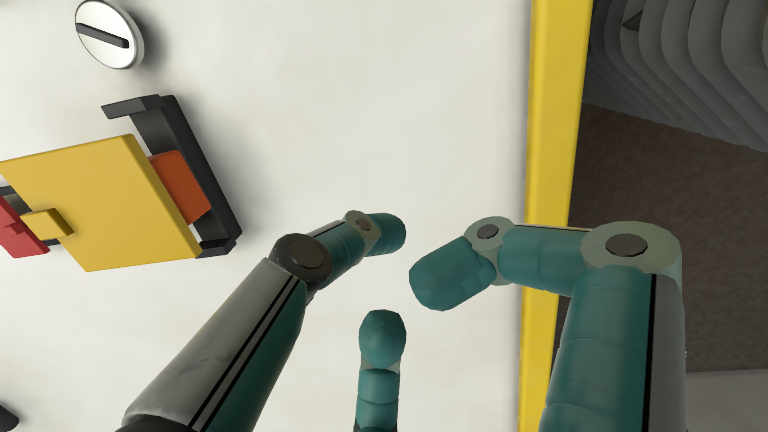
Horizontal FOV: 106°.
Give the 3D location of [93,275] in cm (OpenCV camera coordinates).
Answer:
(-55.8, 11.4, 56.2)

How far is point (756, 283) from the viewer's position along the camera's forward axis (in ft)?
4.719

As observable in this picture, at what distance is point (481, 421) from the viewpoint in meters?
0.723

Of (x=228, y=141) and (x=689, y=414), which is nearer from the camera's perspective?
(x=228, y=141)

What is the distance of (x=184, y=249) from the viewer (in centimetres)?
37.3

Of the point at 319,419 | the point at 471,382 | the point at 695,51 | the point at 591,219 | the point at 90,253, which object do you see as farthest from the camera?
the point at 591,219

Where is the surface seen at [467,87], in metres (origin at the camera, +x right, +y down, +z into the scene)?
(0.103, -0.159, 0.362)

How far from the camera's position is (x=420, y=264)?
0.093 meters

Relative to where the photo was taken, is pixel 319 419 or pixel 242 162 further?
pixel 319 419

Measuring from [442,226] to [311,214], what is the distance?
208 millimetres

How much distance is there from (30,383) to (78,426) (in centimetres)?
21.5

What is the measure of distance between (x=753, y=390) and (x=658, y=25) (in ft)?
8.201

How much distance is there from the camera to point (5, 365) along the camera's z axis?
0.736 m

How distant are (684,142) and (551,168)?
1250 mm

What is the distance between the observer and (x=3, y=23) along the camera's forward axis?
1.181 ft

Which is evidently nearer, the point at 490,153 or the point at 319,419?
the point at 490,153

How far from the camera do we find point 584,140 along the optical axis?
3.812 feet

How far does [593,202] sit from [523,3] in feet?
4.099

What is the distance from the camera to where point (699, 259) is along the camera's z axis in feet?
4.569

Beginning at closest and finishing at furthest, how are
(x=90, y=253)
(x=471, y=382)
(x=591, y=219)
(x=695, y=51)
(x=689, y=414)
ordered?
(x=695, y=51) → (x=90, y=253) → (x=471, y=382) → (x=591, y=219) → (x=689, y=414)

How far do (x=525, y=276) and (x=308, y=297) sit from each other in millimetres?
61

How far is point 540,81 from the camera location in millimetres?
328

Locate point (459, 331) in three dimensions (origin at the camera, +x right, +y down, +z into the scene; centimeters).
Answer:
(14.8, 22.6, 57.3)
